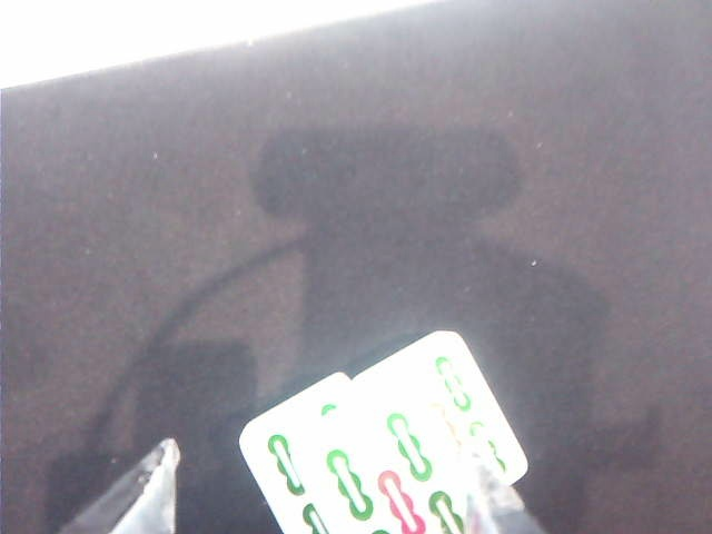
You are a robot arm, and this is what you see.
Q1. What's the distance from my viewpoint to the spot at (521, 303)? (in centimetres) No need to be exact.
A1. Approximately 17 cm.

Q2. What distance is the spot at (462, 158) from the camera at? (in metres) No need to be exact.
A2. Close to 0.17 m.

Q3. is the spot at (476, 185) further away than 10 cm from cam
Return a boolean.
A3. True

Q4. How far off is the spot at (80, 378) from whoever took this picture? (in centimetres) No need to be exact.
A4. About 15 cm.

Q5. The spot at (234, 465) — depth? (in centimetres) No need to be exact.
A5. It's 15 cm away.

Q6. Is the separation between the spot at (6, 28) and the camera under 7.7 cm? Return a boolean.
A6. False

